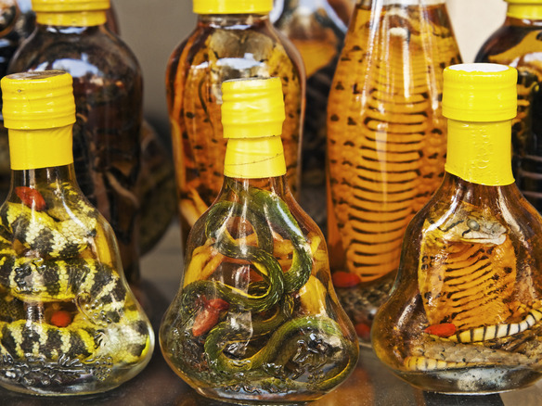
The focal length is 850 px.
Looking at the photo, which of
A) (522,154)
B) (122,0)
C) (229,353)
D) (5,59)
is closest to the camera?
(229,353)

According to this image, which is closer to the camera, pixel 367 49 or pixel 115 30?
pixel 367 49

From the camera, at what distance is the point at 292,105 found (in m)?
0.52

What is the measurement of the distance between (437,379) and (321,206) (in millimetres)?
209

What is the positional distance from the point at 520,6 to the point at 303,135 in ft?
0.60

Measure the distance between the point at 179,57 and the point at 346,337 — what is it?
20cm

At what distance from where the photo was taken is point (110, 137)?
53cm

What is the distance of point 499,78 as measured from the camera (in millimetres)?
406

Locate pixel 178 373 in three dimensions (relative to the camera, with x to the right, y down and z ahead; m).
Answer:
(-0.05, 0.09, 0.45)

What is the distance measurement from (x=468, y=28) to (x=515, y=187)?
359mm

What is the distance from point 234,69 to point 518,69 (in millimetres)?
168

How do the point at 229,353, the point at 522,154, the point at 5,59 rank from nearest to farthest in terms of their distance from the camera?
the point at 229,353 → the point at 522,154 → the point at 5,59

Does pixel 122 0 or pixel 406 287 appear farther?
pixel 122 0

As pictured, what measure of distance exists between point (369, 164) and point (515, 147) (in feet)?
0.30

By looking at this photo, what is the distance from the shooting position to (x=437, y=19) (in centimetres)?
50

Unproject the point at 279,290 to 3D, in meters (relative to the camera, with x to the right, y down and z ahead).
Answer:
(0.00, 0.04, 0.43)

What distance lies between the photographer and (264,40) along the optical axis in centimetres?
51

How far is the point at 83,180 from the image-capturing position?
525 mm

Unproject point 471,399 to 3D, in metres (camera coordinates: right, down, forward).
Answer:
(0.11, 0.11, 0.46)

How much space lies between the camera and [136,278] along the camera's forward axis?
1.90 feet

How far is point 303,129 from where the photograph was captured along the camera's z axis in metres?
0.59

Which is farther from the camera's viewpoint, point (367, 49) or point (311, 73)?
point (311, 73)

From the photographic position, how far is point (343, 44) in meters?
0.53
